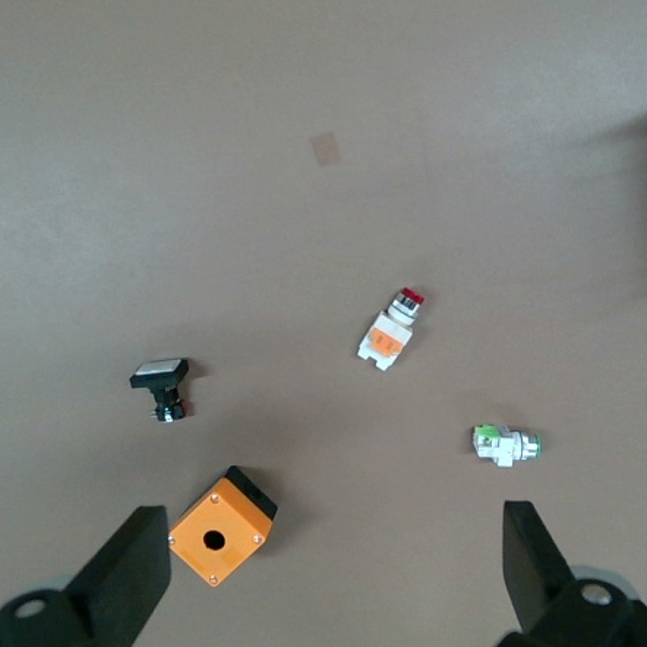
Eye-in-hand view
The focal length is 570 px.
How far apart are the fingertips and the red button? roughly 39.7 cm
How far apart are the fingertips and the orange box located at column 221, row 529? roughly 44.6 cm
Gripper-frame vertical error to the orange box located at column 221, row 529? down 19.5 cm
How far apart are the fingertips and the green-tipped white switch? roughly 43.2 cm
